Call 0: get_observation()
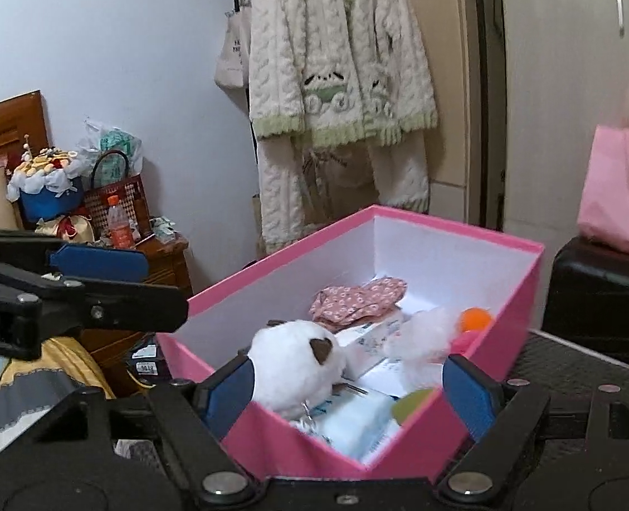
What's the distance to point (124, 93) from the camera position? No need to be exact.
Its depth is about 1268 millimeters.
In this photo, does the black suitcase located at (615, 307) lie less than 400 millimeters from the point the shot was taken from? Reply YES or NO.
NO
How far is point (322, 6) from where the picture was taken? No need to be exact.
Depth: 920 millimeters.
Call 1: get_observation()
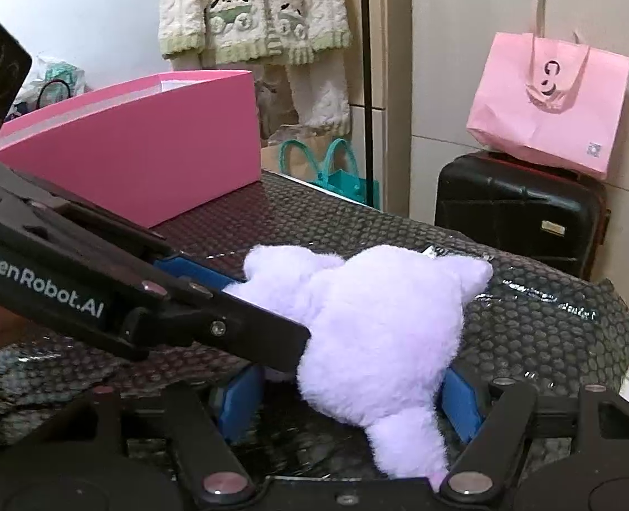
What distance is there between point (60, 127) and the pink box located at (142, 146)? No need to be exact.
72 millimeters or so.
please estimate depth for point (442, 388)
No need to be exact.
Roughly 127 millimeters.
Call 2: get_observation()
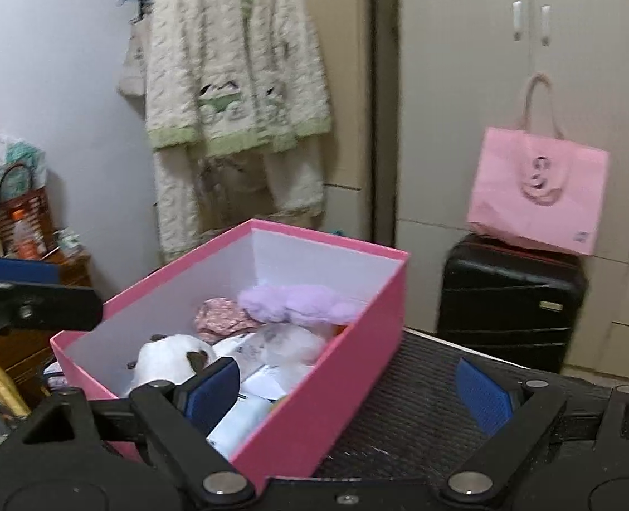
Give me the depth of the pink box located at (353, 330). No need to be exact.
It's roughly 311 millimeters from the lens.
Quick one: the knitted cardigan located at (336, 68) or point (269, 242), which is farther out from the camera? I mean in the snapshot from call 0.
Farther: point (269, 242)
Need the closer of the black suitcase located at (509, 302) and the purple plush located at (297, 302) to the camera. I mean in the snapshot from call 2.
The purple plush is nearer the lens.
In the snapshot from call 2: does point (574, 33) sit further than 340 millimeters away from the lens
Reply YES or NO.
YES
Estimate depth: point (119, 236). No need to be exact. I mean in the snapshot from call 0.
Depth: 1100 millimeters.
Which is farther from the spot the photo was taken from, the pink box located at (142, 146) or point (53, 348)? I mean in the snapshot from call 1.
My answer is the pink box located at (142, 146).
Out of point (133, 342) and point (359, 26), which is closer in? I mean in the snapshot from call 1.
point (133, 342)
